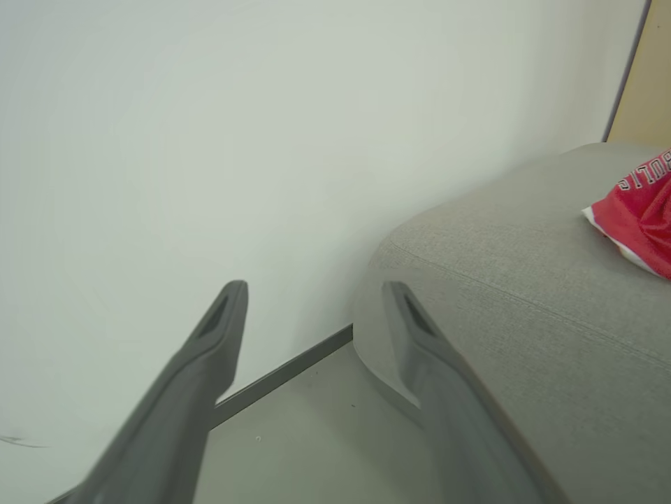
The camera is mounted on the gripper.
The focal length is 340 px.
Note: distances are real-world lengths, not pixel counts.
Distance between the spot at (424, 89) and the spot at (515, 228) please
~0.310 meters
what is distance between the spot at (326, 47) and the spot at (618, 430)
~0.529 meters
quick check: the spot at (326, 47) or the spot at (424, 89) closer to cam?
the spot at (326, 47)
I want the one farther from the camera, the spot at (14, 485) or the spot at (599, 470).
the spot at (14, 485)
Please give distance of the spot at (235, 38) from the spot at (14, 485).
~0.612 meters
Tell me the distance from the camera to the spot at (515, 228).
~0.444 meters
